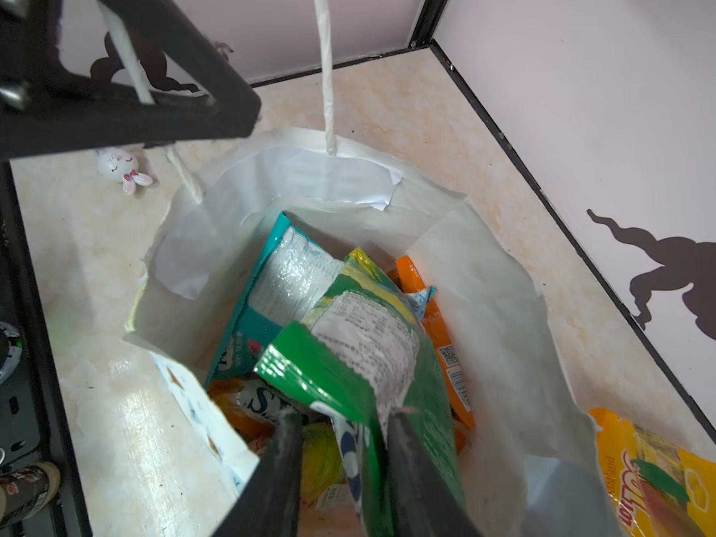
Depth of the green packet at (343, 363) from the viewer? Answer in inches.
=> About 4.0 in from the camera.
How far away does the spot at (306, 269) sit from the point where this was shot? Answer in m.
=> 0.195 m or so.
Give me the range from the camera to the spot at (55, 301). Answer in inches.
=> Close to 12.5 in.
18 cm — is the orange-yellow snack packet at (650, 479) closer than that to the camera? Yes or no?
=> No
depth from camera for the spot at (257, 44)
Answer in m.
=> Roughly 0.483 m from the viewpoint.
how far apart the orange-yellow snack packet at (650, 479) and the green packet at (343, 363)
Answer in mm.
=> Looks like 447 mm.
